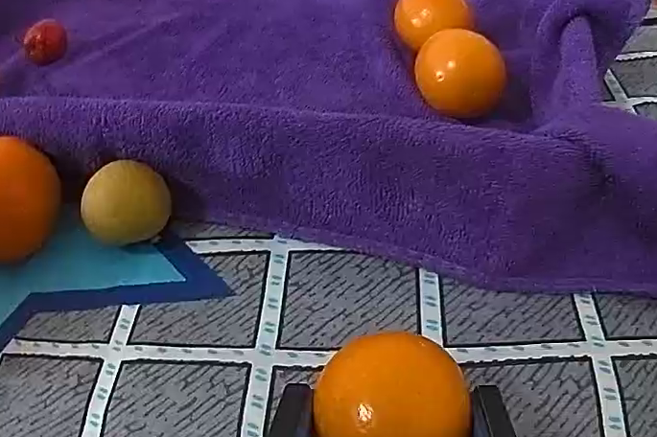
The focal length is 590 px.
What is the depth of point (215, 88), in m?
0.22
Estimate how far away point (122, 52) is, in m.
0.25
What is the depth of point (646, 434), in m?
0.13
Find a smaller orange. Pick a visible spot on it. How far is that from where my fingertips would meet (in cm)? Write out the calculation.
Where the fingertips would meet: pixel (396, 414), depth ~ 12.9 cm
Smaller orange: pixel (392, 413), depth ~ 9.7 cm
Forward = object depth - fingertip depth = 9.7 - 12.9 = -3.2 cm
Right of the fingertips ~ -0.1 cm
Down from the fingertips ~ -0.9 cm
Straight-line distance = sqrt(forward**2 + right**2 + down**2) = sqrt((-3.2)**2 + (-0.1)**2 + (-0.9)**2) = 3.3 cm
